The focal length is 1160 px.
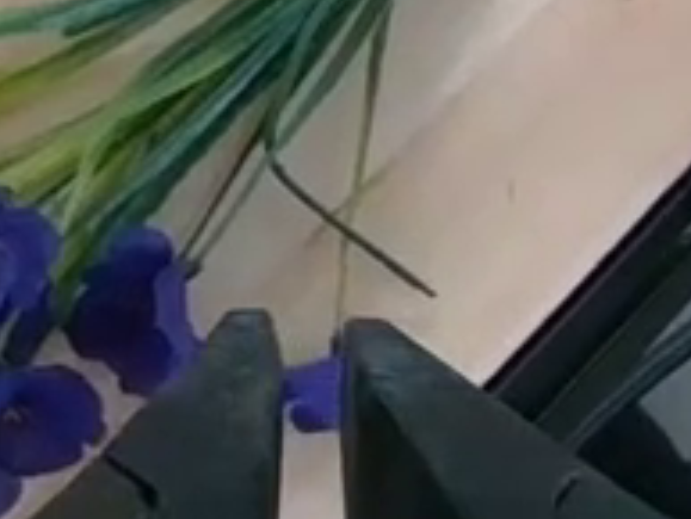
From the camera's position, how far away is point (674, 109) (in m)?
0.276

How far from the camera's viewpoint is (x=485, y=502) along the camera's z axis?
0.073 m

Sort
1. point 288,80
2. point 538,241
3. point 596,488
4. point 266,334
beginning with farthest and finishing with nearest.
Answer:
point 538,241
point 288,80
point 266,334
point 596,488

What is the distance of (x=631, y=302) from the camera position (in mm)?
272

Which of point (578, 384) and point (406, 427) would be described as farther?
point (578, 384)

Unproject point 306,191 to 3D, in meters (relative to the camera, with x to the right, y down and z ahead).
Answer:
(-0.009, -0.014, 0.242)

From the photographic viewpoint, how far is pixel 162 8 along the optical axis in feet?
0.719

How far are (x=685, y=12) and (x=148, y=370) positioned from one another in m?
0.156

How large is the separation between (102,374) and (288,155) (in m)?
0.061

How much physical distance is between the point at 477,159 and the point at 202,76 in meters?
0.075

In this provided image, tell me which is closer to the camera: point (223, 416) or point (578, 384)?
point (223, 416)

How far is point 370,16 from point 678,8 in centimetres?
8.6

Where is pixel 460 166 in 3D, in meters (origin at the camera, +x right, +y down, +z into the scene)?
(0.024, -0.021, 0.256)

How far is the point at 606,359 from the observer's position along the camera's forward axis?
0.266 meters

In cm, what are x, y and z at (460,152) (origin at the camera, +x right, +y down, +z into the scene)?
(2.4, -2.4, 25.6)

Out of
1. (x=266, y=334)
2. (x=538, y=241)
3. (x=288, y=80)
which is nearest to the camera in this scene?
(x=266, y=334)

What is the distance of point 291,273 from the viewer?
242 millimetres

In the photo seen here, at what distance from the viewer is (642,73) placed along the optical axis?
0.893ft

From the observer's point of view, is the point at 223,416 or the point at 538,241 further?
the point at 538,241

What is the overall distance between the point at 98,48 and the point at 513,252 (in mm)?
103

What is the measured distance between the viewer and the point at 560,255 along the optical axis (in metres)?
0.266

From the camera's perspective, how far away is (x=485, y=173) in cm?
25.8

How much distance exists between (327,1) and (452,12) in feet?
0.141
